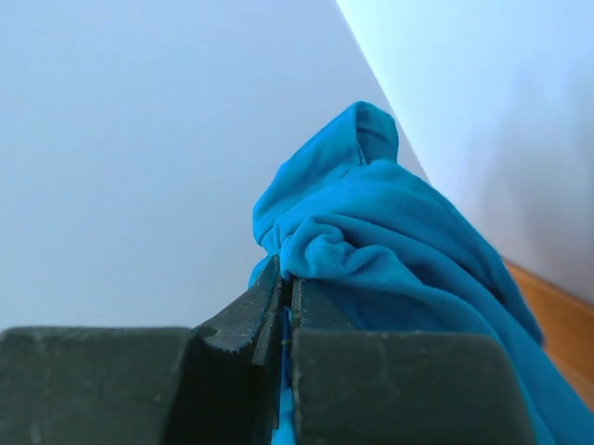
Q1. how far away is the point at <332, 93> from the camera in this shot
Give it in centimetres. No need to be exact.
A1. 37 centimetres

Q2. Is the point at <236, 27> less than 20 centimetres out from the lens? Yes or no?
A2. No

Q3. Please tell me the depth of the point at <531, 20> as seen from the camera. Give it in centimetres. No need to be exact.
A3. 19 centimetres

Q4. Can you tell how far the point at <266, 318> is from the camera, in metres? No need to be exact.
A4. 0.08 metres

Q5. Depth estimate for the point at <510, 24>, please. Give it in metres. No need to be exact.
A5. 0.21 metres

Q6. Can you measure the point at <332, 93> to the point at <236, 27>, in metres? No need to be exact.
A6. 0.11 metres

